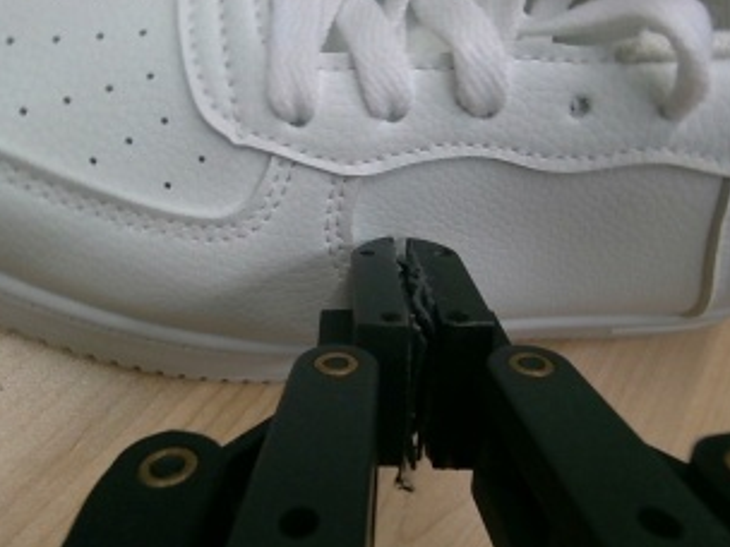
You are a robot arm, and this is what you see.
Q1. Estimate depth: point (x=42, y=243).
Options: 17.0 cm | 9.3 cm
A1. 9.3 cm

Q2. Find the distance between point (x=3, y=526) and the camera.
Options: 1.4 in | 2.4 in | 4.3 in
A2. 4.3 in

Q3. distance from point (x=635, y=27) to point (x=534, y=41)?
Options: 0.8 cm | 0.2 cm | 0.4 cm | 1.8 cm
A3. 1.8 cm

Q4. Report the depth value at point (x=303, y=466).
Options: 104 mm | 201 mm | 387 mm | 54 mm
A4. 54 mm

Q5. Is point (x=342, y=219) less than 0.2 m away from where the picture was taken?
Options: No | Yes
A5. Yes

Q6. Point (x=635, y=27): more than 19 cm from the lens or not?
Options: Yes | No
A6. No

